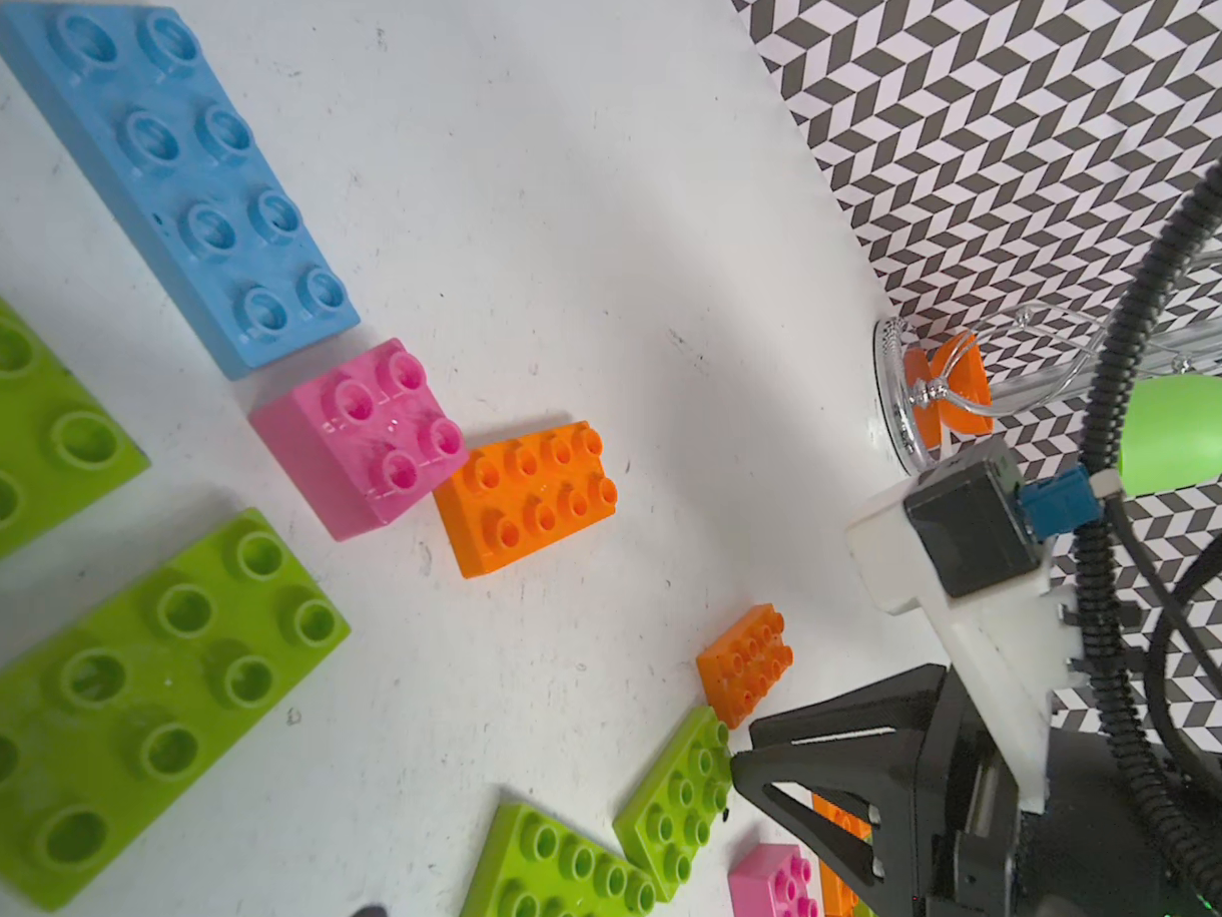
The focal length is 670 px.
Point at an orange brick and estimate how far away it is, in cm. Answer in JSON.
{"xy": [532, 486], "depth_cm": 21.0}
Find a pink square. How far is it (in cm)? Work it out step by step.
Location: (358, 432)
Edge pixels: (295, 482), (435, 399)
Size in pixels = √((435 − 295)² + (482 − 399)²) = 163 px
True size ≈ 3.7 cm
Depth = focal length × true size / size in pixels = 670 × 3.7 / 163 = 15.2 cm
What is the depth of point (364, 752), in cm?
15.9
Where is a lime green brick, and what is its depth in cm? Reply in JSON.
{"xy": [44, 771], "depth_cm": 10.7}
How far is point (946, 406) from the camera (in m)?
0.70
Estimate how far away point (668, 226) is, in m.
0.33
